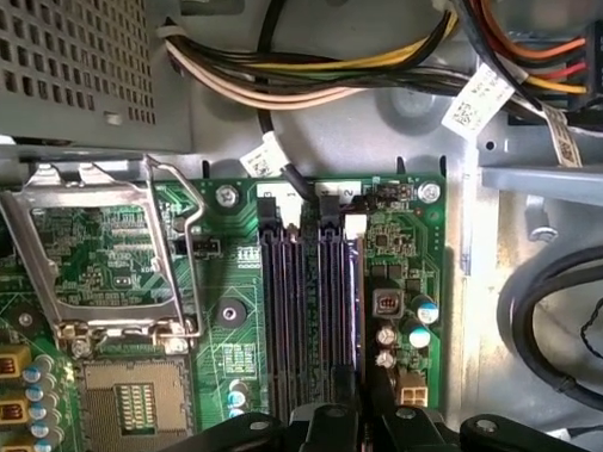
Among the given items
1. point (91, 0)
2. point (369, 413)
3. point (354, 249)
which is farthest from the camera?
point (354, 249)

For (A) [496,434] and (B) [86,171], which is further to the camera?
(B) [86,171]

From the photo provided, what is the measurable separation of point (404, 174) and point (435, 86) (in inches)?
1.24

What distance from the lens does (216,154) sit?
0.576 ft

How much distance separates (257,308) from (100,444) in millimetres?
81

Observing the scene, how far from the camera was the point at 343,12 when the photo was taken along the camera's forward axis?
0.552 feet

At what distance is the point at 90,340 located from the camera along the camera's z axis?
17.2cm

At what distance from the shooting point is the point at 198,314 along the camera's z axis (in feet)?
0.547

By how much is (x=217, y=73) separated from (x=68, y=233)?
0.078 meters

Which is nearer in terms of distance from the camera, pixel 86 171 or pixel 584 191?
pixel 584 191

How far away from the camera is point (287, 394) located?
6.80 inches

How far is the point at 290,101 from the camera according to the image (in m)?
0.164

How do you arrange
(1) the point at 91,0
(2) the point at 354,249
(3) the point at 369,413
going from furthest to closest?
(2) the point at 354,249, (3) the point at 369,413, (1) the point at 91,0

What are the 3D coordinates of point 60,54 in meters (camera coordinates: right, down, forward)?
(-0.042, -0.030, 0.086)

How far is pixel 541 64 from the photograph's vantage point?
13.7cm

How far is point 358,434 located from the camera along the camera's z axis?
0.358ft

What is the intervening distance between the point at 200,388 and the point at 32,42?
13.6 cm

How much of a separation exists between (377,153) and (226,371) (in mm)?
100

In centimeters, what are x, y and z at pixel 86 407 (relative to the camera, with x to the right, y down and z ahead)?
(-8.1, 6.9, 17.8)

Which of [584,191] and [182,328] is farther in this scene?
[182,328]

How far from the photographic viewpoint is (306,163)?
0.175m

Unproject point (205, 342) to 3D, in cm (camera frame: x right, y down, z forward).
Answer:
(-3.6, 4.4, 17.7)

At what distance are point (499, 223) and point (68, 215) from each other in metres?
0.159
